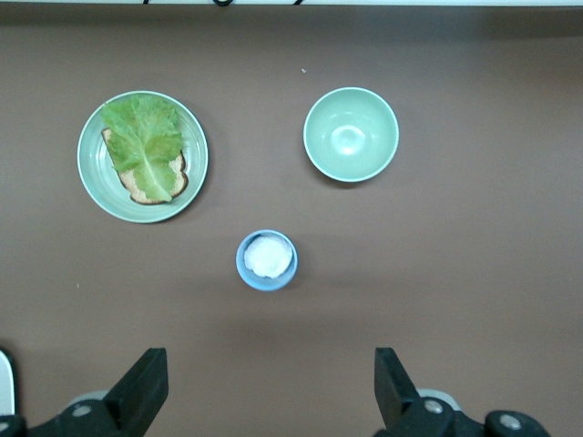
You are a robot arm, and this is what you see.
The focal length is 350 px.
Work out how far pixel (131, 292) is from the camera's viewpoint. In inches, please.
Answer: 22.3 in
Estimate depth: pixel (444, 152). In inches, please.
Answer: 21.9 in
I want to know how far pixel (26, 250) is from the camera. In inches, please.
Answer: 22.3 in
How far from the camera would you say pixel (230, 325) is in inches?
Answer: 22.3 in
